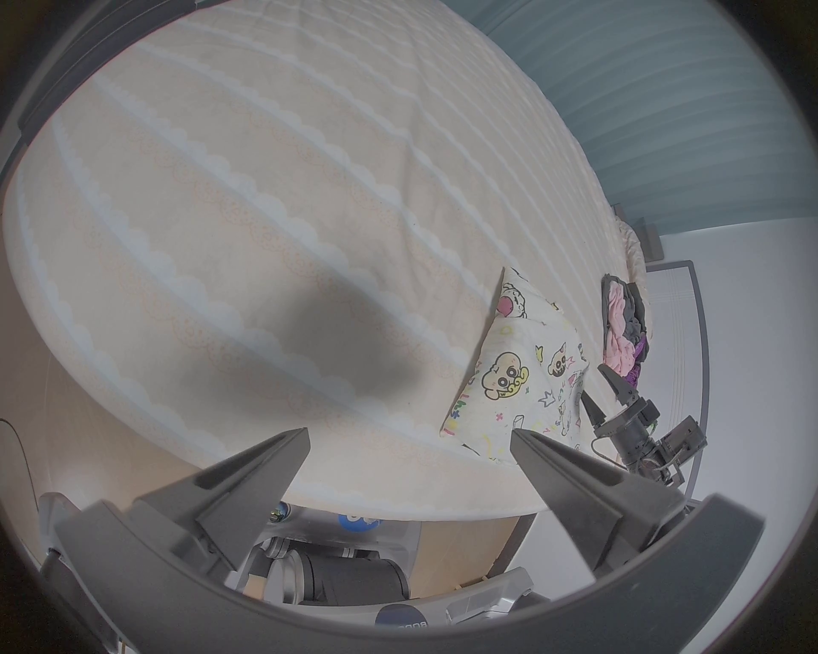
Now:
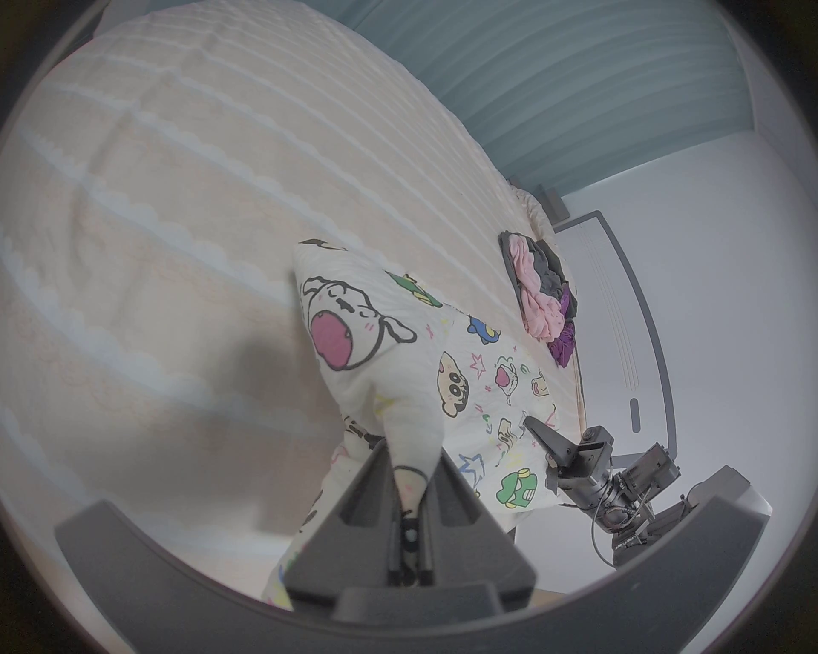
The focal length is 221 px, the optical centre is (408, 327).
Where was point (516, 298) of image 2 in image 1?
[603, 336]
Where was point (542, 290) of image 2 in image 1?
[624, 334]
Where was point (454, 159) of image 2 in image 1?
[581, 203]
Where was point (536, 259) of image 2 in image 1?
[626, 306]
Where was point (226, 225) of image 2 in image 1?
[491, 276]
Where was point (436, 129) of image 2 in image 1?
[569, 168]
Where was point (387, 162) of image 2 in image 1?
[549, 221]
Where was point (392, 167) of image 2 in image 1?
[551, 225]
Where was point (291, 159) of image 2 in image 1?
[510, 225]
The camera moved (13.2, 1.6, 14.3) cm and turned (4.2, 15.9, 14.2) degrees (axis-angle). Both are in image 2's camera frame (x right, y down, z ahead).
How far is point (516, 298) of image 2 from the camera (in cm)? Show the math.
Same point in image 1: (603, 336)
Lens distortion: too large to triangulate
Depth by eye ≈ 48.1 cm
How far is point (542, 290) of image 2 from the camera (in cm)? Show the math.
Same point in image 1: (624, 334)
Lens distortion: too large to triangulate
Depth by eye ≈ 50.4 cm
